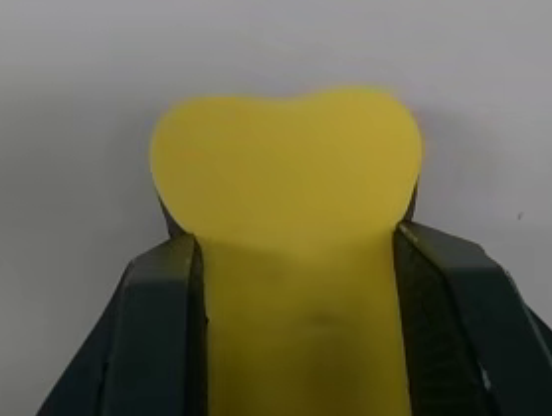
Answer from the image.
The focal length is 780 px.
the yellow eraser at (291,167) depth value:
10 centimeters
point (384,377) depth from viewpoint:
9 centimeters
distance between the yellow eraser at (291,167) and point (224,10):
4 centimeters
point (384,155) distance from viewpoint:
10 centimeters
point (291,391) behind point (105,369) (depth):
2 centimeters
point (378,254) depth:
10 centimeters
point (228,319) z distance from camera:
9 centimeters
